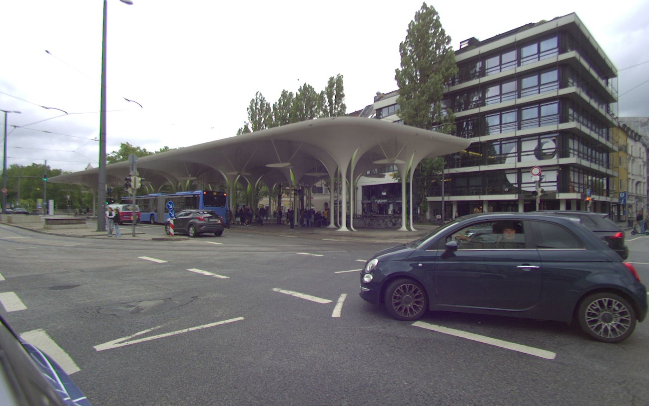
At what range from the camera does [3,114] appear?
4524 cm

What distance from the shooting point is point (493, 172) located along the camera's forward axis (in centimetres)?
4057

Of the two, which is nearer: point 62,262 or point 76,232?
point 62,262

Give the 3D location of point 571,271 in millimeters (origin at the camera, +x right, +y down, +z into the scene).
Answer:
(2921, 780, 3906)

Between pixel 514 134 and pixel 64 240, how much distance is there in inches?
1680

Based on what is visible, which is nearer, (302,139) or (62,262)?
(62,262)

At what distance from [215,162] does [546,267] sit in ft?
104

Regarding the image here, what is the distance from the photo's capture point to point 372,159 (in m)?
33.2

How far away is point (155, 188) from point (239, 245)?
46.4 metres

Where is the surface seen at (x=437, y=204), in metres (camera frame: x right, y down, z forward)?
(16.26, 0.31, 46.31)

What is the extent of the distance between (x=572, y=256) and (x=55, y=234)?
2458 cm

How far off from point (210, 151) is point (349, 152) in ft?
37.7

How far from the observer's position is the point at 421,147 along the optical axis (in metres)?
24.1

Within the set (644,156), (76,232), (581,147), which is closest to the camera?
(76,232)

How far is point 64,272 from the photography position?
27.3 ft

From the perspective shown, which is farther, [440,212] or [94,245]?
[440,212]

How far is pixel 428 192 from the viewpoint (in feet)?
142

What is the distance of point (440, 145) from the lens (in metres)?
24.1

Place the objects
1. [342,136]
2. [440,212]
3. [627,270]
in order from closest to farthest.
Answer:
[627,270], [342,136], [440,212]

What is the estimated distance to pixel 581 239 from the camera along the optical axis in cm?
405

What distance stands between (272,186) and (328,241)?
4052 cm

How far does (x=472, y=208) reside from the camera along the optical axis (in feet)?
158

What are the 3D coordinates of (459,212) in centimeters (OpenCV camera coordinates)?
(2036, 147, 4896)
